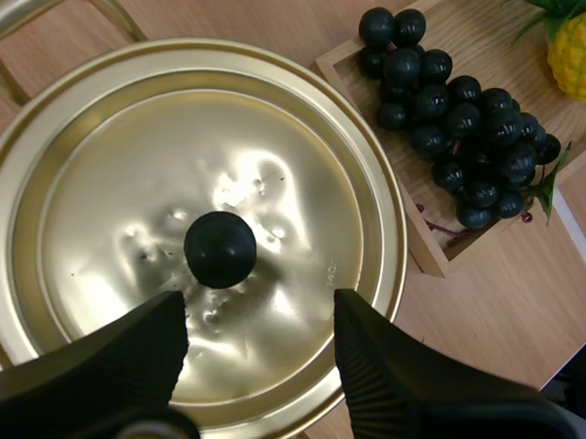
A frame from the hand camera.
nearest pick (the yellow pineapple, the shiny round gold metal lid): the shiny round gold metal lid
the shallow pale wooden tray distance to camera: 25 cm
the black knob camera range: 13 cm
